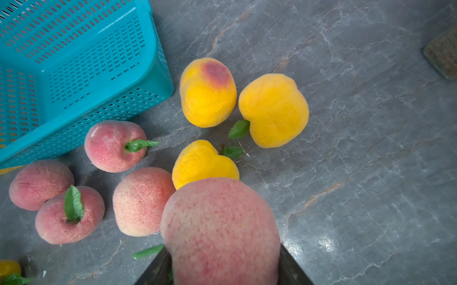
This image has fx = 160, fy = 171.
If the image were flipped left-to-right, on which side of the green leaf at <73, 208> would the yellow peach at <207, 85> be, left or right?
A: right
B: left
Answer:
B
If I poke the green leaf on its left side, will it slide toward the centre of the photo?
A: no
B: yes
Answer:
B
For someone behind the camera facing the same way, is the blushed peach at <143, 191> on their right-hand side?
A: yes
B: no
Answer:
B
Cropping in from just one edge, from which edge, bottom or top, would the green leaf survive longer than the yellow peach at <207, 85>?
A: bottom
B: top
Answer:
B
